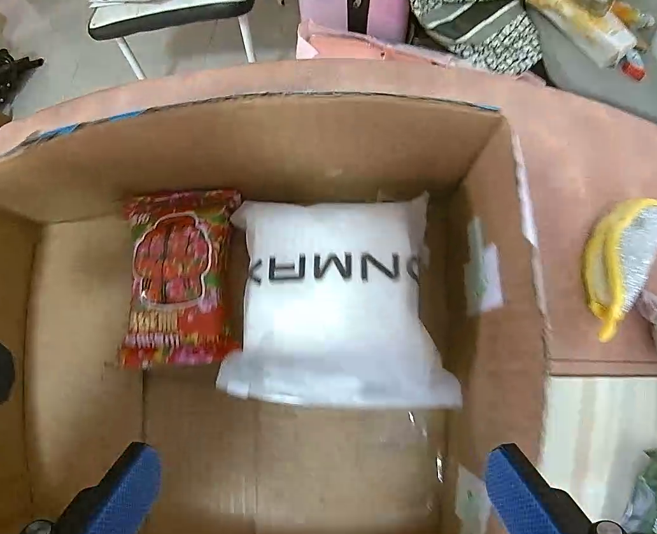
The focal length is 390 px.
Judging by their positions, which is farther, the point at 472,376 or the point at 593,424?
the point at 593,424

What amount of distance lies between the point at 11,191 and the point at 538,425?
0.32m

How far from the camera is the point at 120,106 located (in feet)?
0.94

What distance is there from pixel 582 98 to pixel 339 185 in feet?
0.82

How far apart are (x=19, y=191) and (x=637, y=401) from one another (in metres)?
0.47

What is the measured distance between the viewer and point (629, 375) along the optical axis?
226 mm

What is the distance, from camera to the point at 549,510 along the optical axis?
0.06m

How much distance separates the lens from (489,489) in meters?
0.09

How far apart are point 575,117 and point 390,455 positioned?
1.004ft

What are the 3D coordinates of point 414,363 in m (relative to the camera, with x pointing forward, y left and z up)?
(0.176, -0.040, -0.044)

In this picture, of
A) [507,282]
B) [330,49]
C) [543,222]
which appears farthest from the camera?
[330,49]

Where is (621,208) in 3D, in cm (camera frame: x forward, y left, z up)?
(23.4, -21.8, 5.5)

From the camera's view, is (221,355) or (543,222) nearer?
(221,355)

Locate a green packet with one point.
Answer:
(655, 490)

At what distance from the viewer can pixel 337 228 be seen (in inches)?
7.51

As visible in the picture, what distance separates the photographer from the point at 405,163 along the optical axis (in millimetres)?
199

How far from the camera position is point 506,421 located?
0.474ft

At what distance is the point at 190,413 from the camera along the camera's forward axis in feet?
0.74
